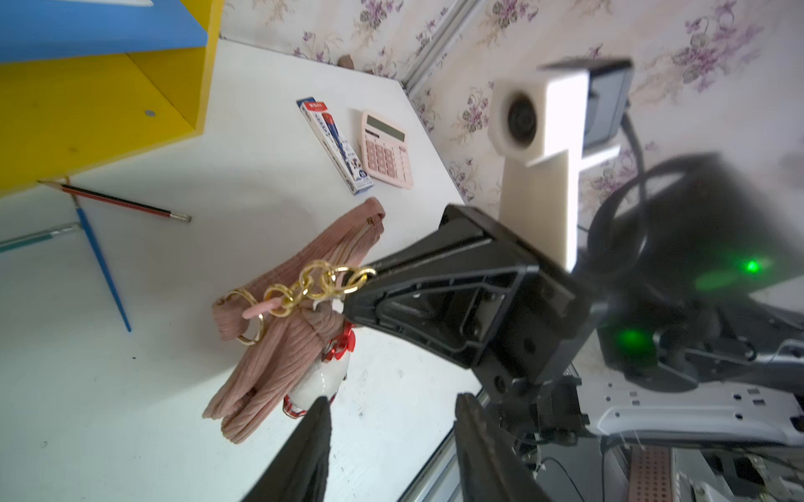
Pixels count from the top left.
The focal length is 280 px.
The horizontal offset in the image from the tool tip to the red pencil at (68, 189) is 32 cm to the left.
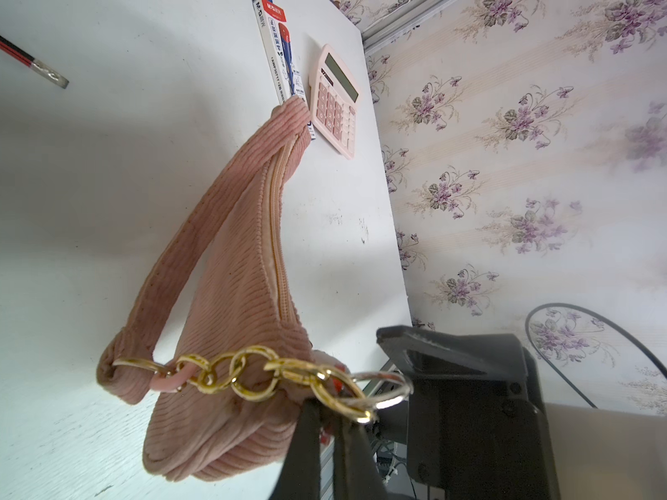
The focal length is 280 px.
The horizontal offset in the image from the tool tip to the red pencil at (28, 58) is 21 cm to the left.
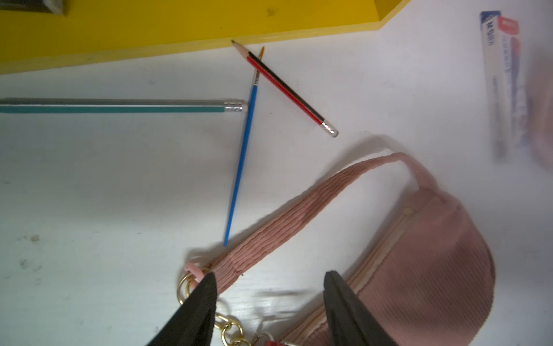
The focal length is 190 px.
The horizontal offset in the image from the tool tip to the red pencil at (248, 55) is 2 cm to the left.
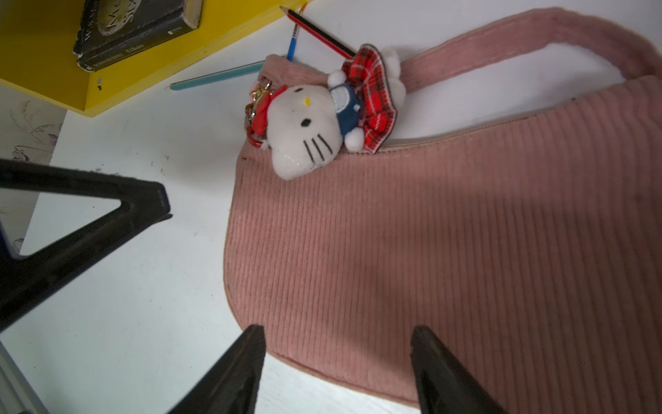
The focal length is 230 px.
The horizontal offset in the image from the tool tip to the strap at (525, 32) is 11 cm to the right.
